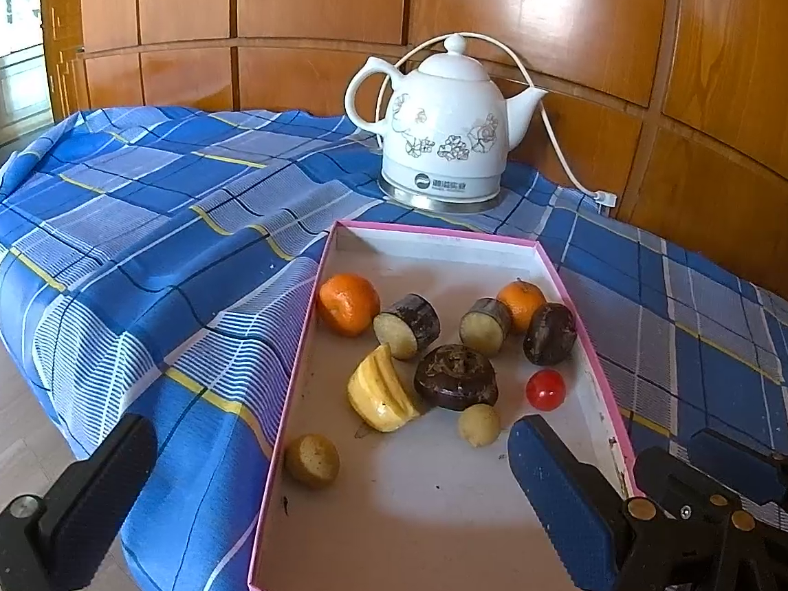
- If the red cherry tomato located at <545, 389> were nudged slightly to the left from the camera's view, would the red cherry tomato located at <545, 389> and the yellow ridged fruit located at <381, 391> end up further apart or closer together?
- closer together
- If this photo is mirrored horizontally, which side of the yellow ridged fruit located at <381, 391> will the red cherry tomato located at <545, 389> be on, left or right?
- left
